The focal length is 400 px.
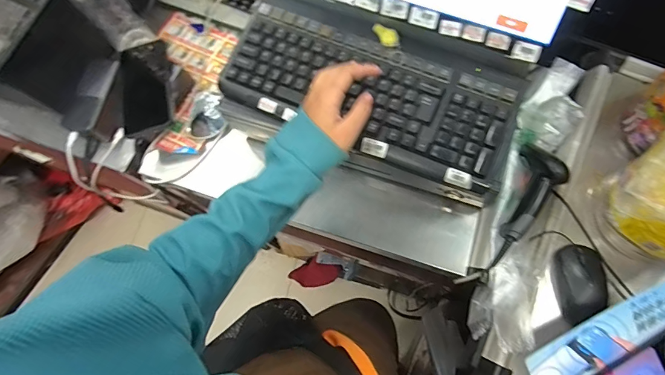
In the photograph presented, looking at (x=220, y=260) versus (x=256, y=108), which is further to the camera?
(x=256, y=108)

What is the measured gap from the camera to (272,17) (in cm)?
55.3

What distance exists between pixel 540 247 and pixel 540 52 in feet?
0.90

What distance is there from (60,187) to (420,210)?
1398 mm

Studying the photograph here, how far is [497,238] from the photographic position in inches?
21.17

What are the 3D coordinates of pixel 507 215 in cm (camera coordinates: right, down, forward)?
(24.9, 3.9, 54.1)

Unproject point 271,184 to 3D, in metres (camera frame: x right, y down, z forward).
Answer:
(-0.059, -0.004, 0.409)

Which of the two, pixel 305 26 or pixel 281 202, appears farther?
pixel 305 26

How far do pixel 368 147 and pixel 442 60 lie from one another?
152mm

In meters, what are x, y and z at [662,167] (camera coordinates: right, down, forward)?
(0.337, -0.019, 0.367)

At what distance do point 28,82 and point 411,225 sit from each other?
0.61m

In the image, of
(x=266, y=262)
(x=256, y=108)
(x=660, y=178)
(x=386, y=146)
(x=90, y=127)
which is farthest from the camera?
(x=266, y=262)

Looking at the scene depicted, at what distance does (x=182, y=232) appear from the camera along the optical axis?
40.7 cm

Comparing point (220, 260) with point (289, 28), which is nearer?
point (220, 260)

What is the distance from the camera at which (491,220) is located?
549 mm

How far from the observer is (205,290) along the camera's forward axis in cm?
41.3

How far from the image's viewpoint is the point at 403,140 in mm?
490

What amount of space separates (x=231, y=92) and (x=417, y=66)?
0.844 feet

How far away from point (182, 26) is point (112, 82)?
162 mm

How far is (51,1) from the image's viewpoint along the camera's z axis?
60.9 centimetres

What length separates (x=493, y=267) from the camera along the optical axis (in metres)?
0.53

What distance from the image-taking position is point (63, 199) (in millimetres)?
1498

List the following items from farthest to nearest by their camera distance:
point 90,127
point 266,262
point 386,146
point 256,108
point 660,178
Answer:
point 266,262 → point 90,127 → point 256,108 → point 386,146 → point 660,178
